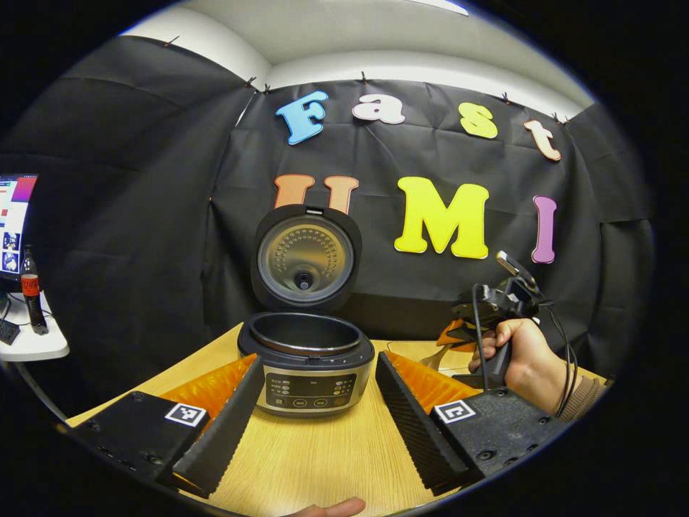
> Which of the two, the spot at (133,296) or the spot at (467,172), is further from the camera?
spot at (467,172)
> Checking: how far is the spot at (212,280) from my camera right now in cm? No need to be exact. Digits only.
77
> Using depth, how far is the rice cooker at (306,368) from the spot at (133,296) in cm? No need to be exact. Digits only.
71
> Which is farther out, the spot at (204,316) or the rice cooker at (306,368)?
spot at (204,316)
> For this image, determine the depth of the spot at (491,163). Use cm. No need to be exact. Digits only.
66
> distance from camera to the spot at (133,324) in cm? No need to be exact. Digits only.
49
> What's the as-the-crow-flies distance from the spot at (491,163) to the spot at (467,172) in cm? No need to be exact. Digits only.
13
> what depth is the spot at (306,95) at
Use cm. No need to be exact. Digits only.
82
